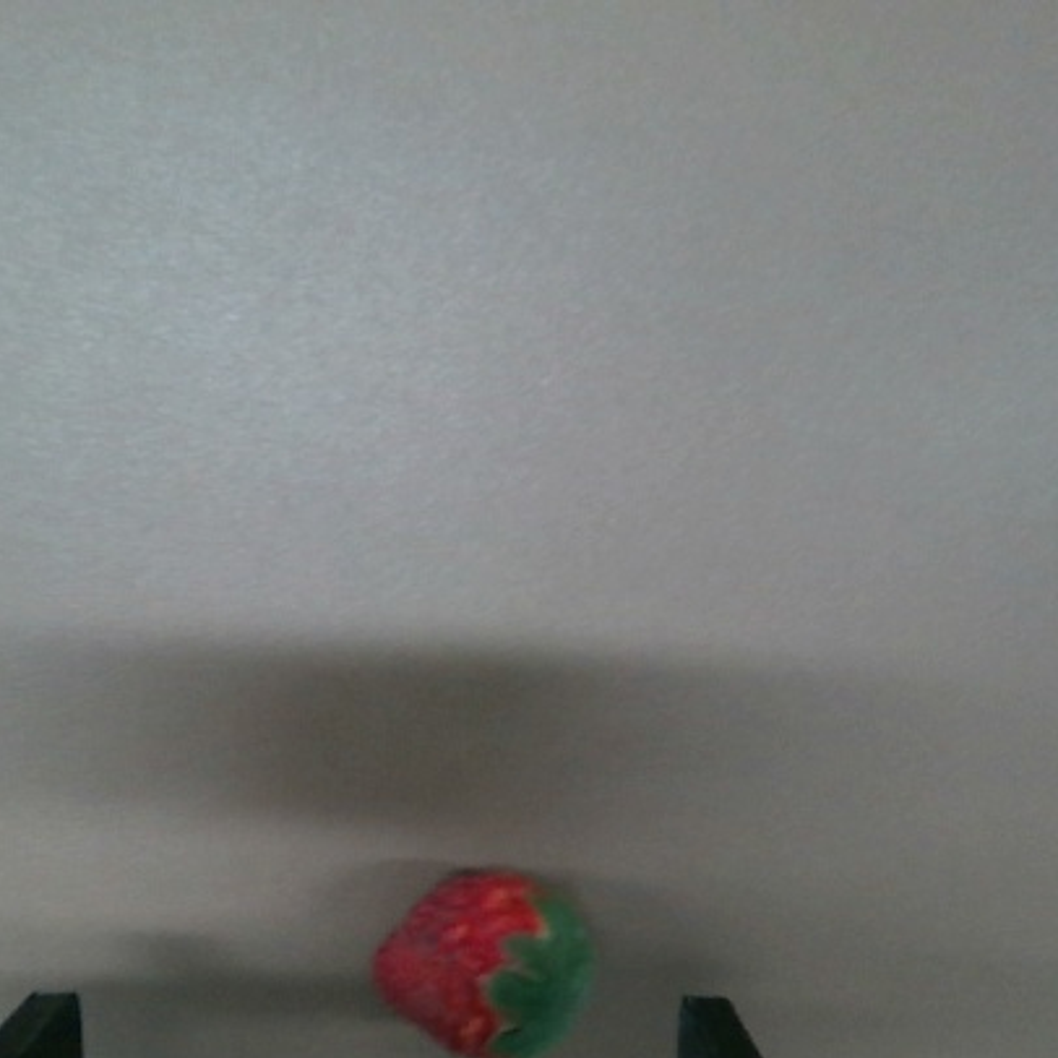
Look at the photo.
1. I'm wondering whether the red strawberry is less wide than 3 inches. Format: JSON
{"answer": true}
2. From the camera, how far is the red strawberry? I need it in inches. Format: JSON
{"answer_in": 6.9}
